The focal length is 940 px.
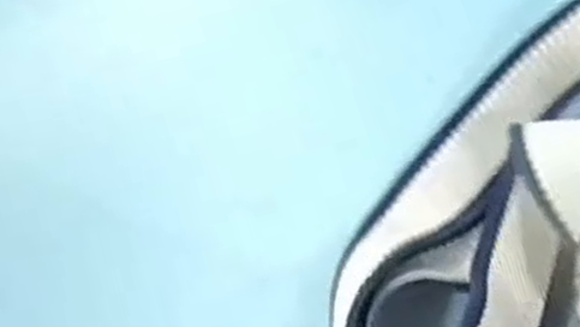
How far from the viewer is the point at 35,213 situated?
1.169ft

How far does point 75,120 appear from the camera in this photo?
389 mm

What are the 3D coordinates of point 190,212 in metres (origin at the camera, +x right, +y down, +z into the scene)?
(-0.038, 0.018, 0.354)

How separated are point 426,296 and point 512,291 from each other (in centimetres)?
3.0

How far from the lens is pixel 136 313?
33.0 cm

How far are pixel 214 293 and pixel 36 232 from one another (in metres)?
0.073

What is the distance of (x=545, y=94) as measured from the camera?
1.210 feet

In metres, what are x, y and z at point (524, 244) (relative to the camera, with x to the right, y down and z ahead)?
(0.083, 0.029, 0.341)

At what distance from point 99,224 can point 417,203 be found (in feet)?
0.390

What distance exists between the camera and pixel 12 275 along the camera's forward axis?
0.336m

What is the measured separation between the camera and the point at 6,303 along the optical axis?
329 millimetres

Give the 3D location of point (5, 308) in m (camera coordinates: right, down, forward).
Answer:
(-0.100, 0.051, 0.327)

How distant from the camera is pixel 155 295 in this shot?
0.334 metres

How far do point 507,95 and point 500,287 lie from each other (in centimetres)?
8.2

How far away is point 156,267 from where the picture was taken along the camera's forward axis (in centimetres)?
34.0

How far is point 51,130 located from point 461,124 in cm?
16.7

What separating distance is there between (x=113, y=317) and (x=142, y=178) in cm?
6.1

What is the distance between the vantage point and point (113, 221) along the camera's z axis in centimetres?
35.4
